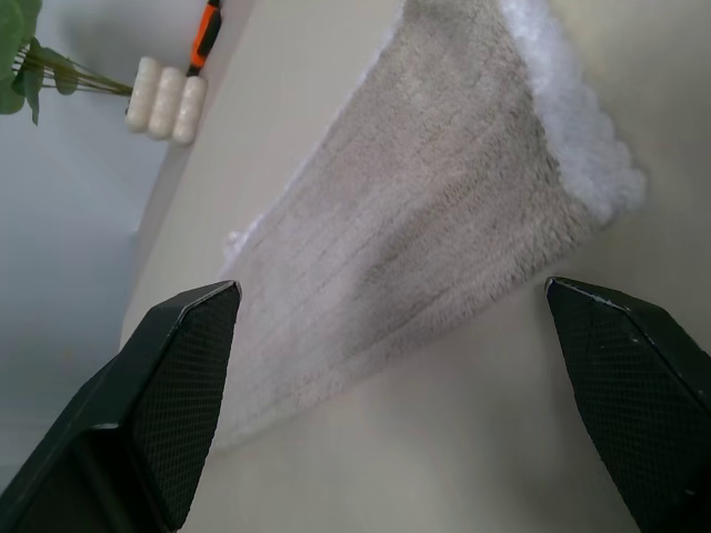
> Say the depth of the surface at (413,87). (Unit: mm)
148 millimeters
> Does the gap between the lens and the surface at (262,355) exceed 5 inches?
Yes
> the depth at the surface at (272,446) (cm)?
19.5 centimeters
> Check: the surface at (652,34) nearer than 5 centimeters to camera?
No
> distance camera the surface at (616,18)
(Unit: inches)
3.7 inches
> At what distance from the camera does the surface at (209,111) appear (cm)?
49.8 centimeters
